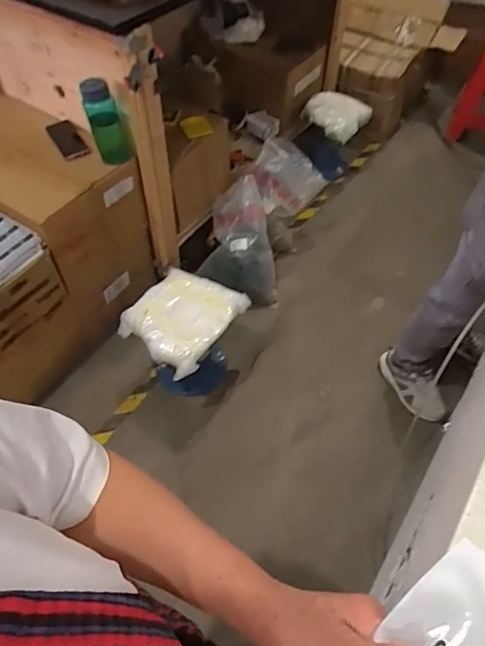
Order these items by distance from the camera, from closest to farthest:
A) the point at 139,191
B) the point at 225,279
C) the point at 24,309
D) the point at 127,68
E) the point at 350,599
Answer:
the point at 350,599
the point at 127,68
the point at 24,309
the point at 139,191
the point at 225,279

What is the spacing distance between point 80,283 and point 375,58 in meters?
1.953

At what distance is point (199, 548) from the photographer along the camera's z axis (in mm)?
330

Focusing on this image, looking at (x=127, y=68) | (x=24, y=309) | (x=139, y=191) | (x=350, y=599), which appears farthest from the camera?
(x=139, y=191)

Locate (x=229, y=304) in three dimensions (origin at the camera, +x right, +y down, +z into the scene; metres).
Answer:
(-0.037, -0.052, 1.398)

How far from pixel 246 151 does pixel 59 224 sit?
129.9cm

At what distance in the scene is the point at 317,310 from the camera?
181.5 cm

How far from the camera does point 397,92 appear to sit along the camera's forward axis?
7.987 ft

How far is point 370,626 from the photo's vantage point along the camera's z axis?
0.276 m

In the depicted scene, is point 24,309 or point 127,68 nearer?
point 127,68

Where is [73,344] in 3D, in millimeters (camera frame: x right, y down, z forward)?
(-546, 70, 1564)

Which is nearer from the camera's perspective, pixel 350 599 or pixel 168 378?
pixel 350 599

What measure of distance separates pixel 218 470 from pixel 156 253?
0.777 m

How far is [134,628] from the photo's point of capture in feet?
0.817

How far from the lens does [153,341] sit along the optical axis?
1300 millimetres

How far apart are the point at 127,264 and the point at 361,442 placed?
985 millimetres

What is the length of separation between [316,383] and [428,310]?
51.1 cm

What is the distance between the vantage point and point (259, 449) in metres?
1.529

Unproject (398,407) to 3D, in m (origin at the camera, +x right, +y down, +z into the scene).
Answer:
(0.507, 0.277, 1.508)

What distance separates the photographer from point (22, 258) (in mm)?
1237

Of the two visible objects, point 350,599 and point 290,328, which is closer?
point 350,599

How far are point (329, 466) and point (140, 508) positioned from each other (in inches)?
47.73

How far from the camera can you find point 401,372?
147.8cm
